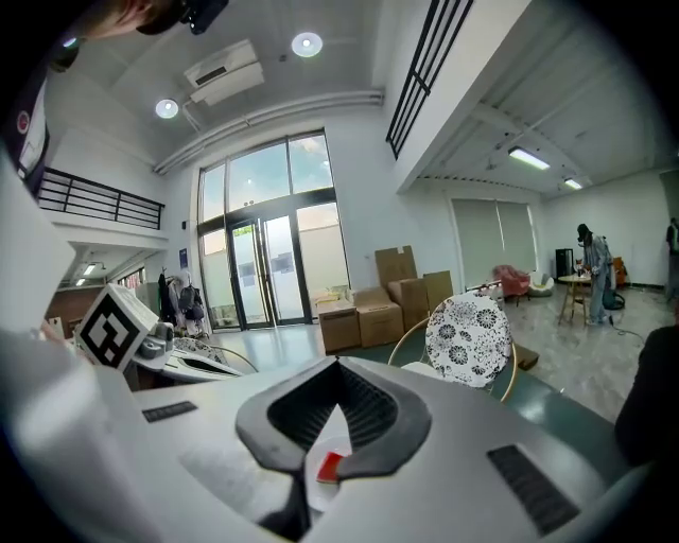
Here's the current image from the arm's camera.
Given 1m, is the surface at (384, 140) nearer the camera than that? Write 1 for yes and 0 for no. 0
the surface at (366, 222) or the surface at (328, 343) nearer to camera the surface at (328, 343)
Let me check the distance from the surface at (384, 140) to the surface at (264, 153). 2.69m
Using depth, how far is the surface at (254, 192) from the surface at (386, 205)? 2.80m
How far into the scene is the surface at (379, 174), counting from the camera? 2.73m
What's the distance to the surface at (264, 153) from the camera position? 2.98m
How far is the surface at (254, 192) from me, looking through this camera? 3.03m
